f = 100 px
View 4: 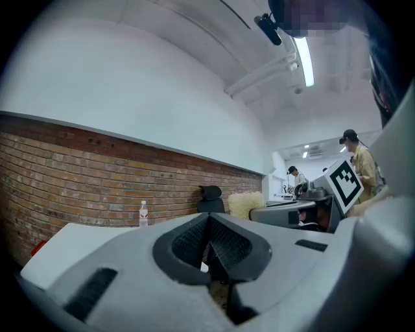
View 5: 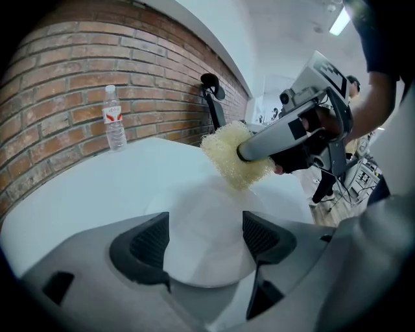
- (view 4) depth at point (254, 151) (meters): 1.95
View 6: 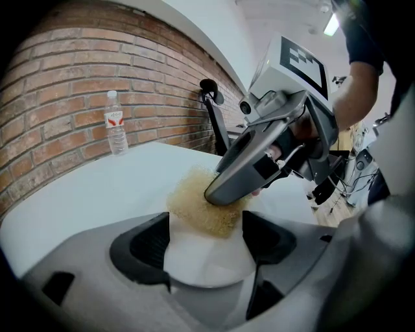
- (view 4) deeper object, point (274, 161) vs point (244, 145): point (274, 161)
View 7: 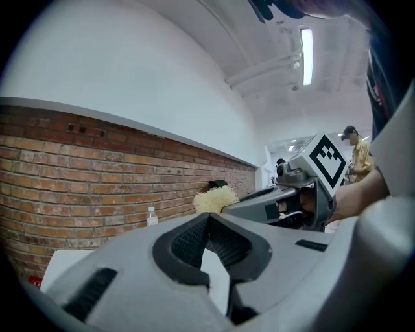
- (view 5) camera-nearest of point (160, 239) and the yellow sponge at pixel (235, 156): point (160, 239)
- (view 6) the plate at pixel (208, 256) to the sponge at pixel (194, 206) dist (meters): 0.06
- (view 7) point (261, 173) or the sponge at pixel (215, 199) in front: sponge at pixel (215, 199)
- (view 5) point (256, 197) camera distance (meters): 0.16
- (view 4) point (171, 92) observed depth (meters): 0.81
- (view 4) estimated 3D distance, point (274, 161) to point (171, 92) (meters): 2.86
